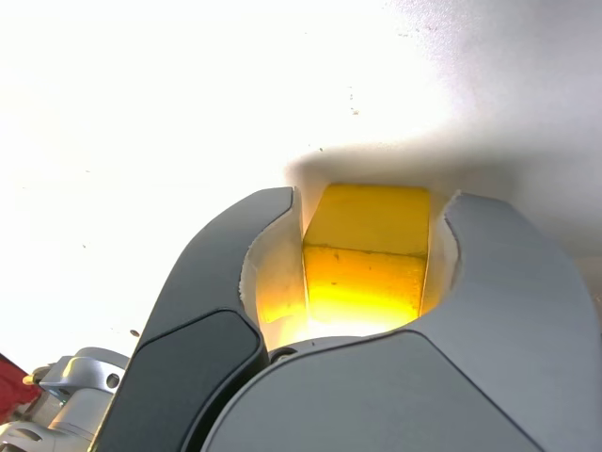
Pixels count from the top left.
Q1. Who is nearer to the camera, the surface at [71, 401] or the surface at [424, 181]?
A1. surface at [424, 181]

Q2. does the surface at [388, 317] exceed 3 inches in distance from the camera
A2. Yes

Q3. The surface at [64, 271] is how far from the camera in inches? Digits only.
A3. 10.1

Q4. Please tell me the depth of the surface at [392, 216] as seen from the camera. (in inches) Digits only.
A4. 4.8

Q5. Depth estimate for the surface at [171, 336], please. (in inches) Digits only.
A5. 2.8

Q6. What's the straight distance from the surface at [388, 317] over to the surface at [171, 336] in inches? Digits only.
A6. 2.9

Q7. what is distance of the surface at [193, 284] to the camera
(in inches) Digits only.
A7. 3.2

